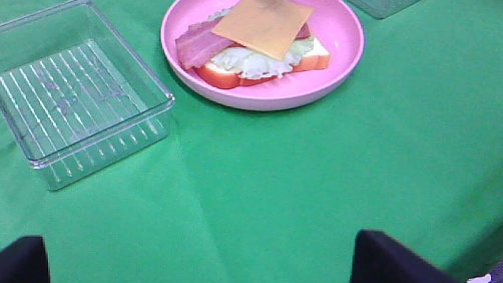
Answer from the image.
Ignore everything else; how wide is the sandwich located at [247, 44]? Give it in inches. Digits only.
5.5

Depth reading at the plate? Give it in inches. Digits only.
21.5

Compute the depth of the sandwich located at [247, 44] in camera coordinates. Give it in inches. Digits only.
19.5

